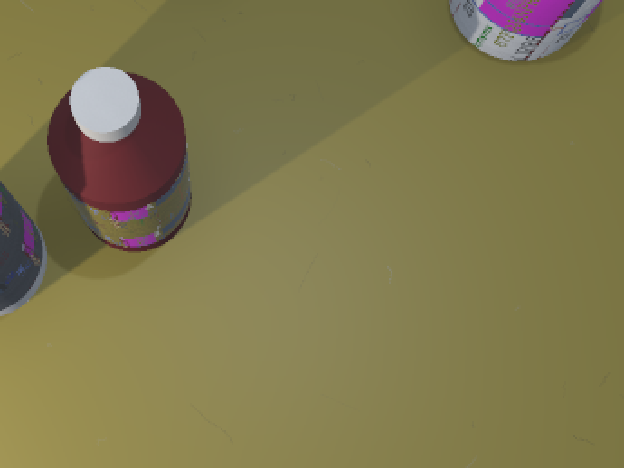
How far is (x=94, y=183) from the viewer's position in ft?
1.381

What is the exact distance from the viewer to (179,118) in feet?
1.442

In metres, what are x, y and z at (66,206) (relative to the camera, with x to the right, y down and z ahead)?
(-0.148, -0.016, 0.539)

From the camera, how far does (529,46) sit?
0.562 metres

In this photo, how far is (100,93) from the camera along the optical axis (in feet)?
1.278

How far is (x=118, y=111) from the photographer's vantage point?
0.389 meters

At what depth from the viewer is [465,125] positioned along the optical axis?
577mm

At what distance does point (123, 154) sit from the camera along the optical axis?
0.410 m

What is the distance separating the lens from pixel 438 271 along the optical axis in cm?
55.4

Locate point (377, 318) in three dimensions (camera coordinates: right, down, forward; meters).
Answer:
(0.037, 0.050, 0.544)

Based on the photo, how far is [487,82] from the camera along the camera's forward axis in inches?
23.00
